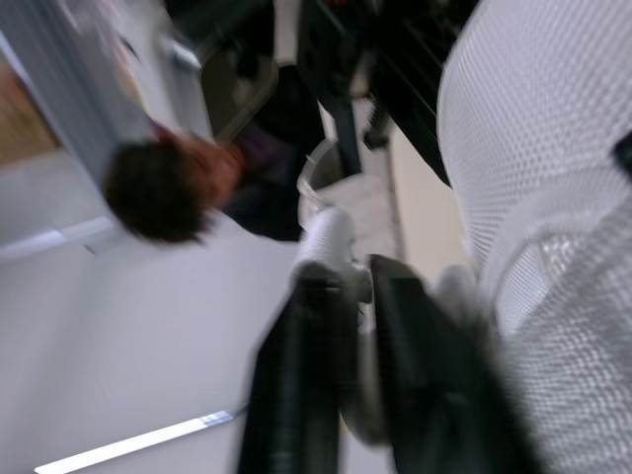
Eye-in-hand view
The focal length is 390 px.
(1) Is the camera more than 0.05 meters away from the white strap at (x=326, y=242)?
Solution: Yes
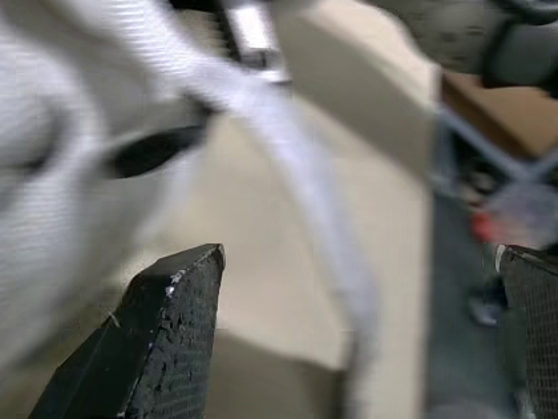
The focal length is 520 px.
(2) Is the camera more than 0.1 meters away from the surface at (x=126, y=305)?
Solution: No
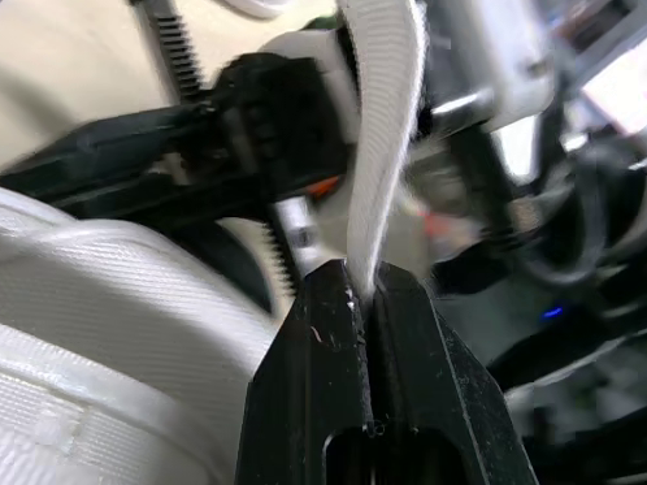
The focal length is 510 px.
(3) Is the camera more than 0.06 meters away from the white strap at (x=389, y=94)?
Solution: Yes
